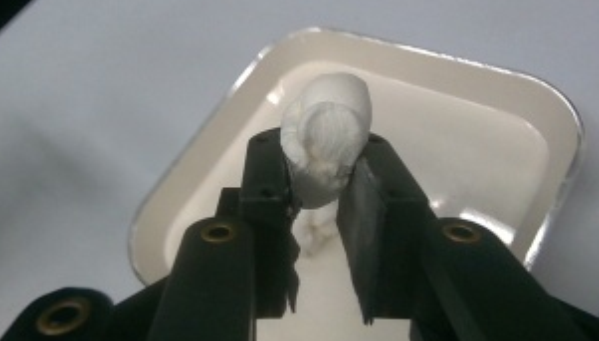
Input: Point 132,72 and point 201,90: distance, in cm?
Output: Around 7.0 centimetres
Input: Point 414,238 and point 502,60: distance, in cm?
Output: Around 15.7 centimetres
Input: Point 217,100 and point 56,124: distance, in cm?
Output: Around 13.3 centimetres
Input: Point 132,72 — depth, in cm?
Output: Around 29.6 centimetres
